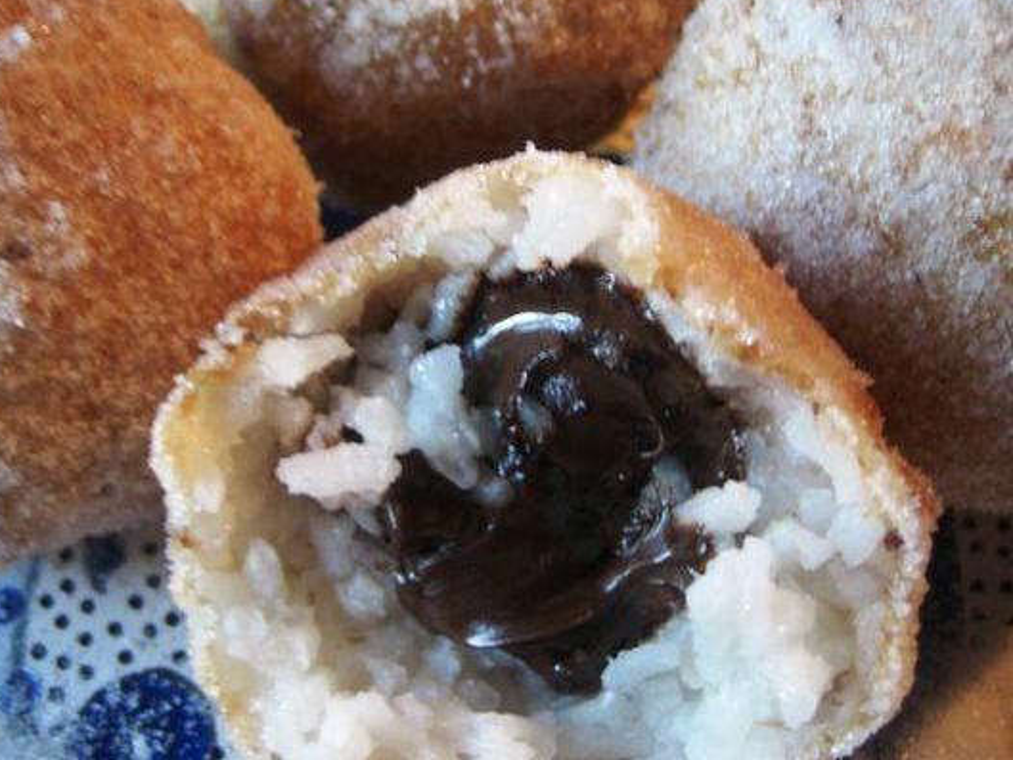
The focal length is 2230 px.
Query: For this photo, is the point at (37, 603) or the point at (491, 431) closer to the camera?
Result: point at (491, 431)
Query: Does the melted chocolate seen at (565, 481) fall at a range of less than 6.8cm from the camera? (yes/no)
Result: no
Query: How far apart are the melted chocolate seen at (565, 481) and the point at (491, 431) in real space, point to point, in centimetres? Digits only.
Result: 0.6
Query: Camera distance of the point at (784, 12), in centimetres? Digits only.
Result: 15.7
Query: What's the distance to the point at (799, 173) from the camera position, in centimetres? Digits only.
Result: 15.4
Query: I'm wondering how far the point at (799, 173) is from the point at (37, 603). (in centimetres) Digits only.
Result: 6.7
